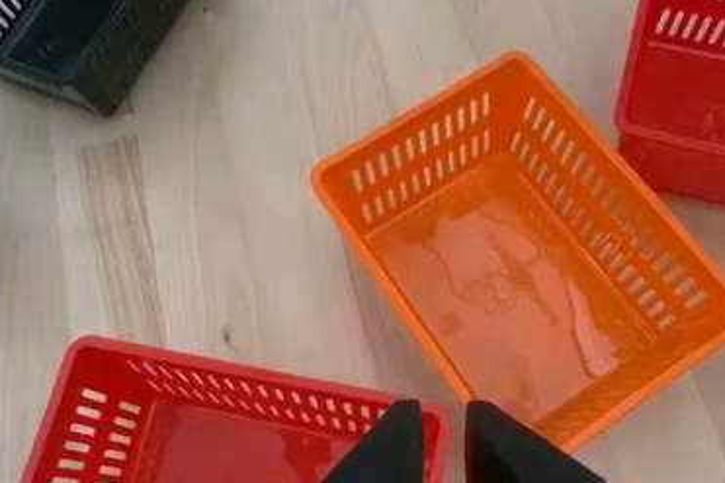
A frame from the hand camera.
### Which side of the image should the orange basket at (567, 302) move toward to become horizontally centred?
left

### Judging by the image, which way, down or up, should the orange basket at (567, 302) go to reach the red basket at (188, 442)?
down

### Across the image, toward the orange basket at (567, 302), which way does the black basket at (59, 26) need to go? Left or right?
right

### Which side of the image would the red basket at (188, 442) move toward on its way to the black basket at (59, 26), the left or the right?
left

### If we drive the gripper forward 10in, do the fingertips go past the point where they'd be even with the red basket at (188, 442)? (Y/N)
Y.

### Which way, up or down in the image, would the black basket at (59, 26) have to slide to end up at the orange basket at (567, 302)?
down

